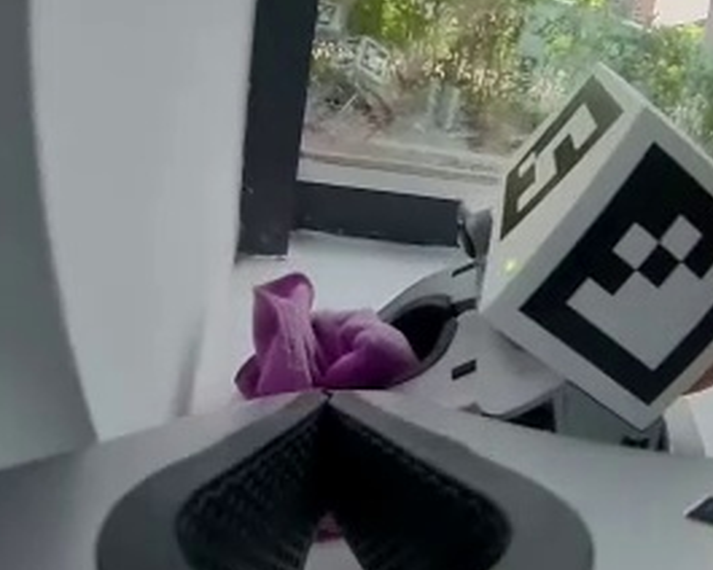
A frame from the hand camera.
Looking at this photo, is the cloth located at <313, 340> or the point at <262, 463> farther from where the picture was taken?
That's the cloth located at <313, 340>.
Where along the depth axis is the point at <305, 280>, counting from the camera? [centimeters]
About 21.9 cm from the camera.
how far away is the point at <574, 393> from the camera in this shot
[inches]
I'd say 4.5 in.
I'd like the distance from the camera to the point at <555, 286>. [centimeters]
The camera is 9.5 cm from the point at <555, 286>.
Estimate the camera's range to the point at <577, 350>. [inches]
I'd say 3.9 in.
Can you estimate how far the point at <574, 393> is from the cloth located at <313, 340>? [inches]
About 4.2 in.
